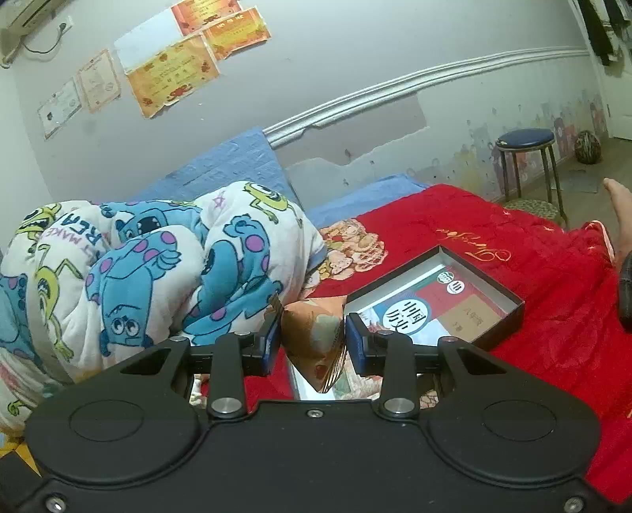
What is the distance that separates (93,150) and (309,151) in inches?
40.00

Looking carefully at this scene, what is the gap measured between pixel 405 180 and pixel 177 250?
0.792 meters

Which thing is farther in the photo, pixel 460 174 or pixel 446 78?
pixel 460 174

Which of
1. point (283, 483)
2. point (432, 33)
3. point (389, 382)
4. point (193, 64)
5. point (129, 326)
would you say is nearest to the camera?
point (283, 483)

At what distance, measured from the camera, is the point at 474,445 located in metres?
0.039

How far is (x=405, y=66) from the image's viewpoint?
44.66 inches

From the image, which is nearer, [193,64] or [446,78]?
[193,64]

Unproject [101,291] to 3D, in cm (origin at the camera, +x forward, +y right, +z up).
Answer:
(43.8, -39.3, -8.1)

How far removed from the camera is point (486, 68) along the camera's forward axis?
1.177 m

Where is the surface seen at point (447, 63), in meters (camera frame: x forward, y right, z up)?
(1.149, 0.666, 0.921)

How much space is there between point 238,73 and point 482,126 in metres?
1.235

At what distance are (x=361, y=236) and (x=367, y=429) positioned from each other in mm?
709

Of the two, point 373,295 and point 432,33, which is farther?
point 432,33

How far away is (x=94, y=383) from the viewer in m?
0.052

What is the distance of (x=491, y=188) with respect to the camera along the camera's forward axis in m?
1.410

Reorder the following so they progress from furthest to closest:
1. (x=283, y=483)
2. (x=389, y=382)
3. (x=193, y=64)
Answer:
(x=193, y=64)
(x=389, y=382)
(x=283, y=483)

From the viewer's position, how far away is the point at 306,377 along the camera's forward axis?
0.443 feet

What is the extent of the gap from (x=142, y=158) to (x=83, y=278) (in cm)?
83.2

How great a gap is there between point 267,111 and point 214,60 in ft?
1.098

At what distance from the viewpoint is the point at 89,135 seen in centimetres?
99.2

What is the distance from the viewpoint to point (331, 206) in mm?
1058

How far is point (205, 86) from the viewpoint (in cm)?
103.8

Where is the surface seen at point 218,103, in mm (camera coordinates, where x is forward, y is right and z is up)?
(1075, -399, 601)
